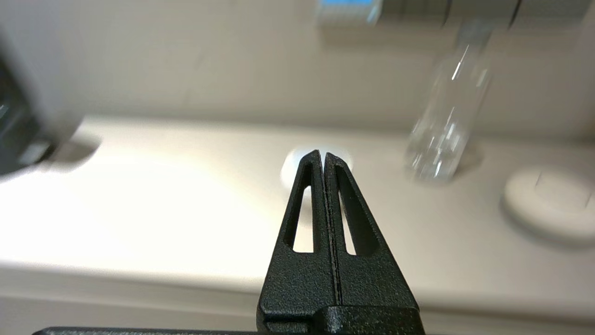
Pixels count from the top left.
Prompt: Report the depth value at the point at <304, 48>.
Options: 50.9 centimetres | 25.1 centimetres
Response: 50.9 centimetres

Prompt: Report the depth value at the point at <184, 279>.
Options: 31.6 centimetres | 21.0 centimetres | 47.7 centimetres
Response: 31.6 centimetres

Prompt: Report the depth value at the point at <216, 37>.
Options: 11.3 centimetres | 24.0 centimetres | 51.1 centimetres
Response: 51.1 centimetres

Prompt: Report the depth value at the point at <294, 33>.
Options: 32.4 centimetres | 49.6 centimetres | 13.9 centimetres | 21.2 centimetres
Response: 49.6 centimetres

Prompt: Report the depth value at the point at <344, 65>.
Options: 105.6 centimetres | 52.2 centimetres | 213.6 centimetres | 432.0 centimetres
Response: 52.2 centimetres

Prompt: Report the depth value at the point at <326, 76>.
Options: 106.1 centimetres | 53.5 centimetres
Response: 53.5 centimetres

